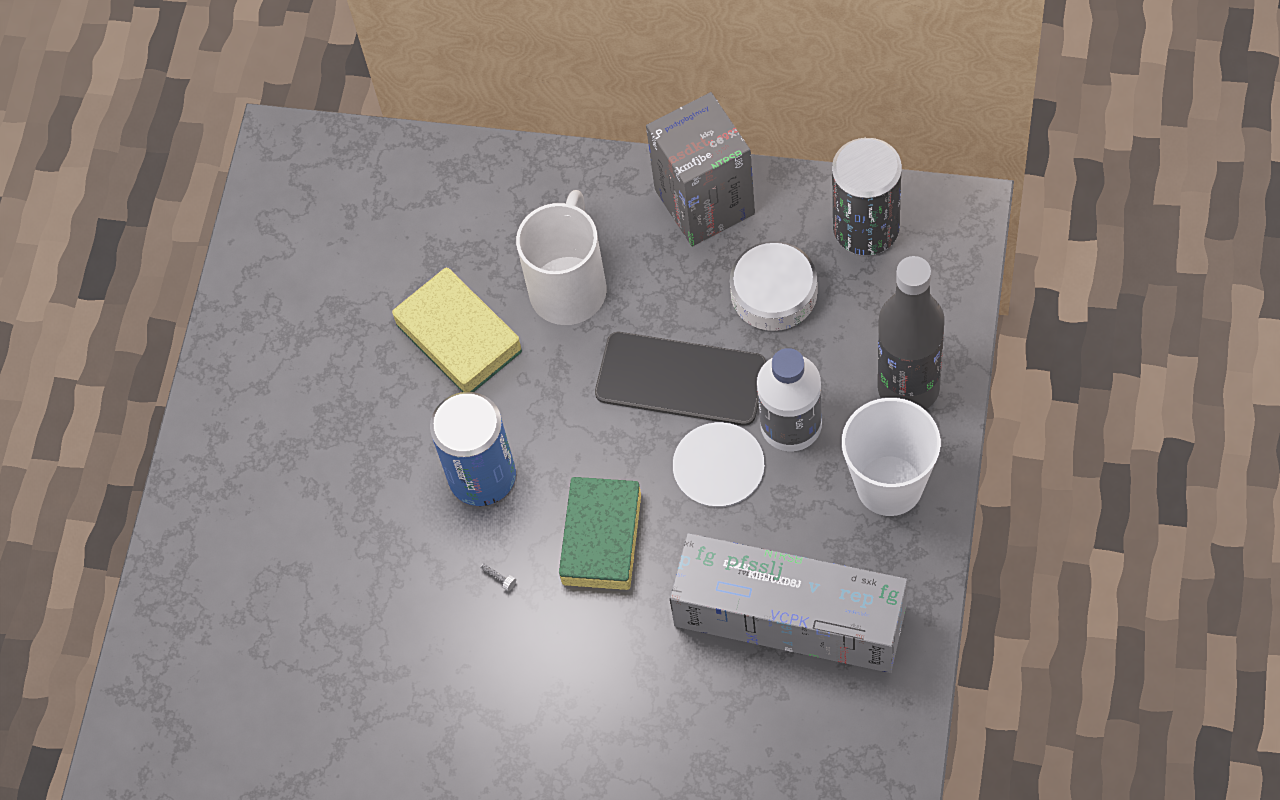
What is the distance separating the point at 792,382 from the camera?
2344 millimetres

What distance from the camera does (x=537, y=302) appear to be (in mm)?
2501

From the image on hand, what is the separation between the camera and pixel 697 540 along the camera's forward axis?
2.335m

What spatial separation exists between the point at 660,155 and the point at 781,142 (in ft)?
2.369

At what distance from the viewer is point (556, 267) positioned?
2.547 m

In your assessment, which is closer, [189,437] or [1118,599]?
[189,437]

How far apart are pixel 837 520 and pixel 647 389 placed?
227mm

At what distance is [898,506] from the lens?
2379 mm

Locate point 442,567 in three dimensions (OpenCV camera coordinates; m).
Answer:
(-0.187, 0.158, 2.420)

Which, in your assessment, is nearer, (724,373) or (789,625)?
(789,625)

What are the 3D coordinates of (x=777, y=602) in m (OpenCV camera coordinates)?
(0.124, 0.182, 2.303)

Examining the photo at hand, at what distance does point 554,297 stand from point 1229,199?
140.6cm

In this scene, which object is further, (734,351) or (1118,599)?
(1118,599)

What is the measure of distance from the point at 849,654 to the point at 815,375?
0.259 m

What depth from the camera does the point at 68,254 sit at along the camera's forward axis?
3642 millimetres

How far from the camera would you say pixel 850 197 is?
2.433 metres

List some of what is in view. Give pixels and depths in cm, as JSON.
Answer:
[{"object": "mug", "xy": [562, 261], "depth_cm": 254.9}, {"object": "box", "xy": [701, 168], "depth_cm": 244.3}]

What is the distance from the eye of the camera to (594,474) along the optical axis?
2.450 metres
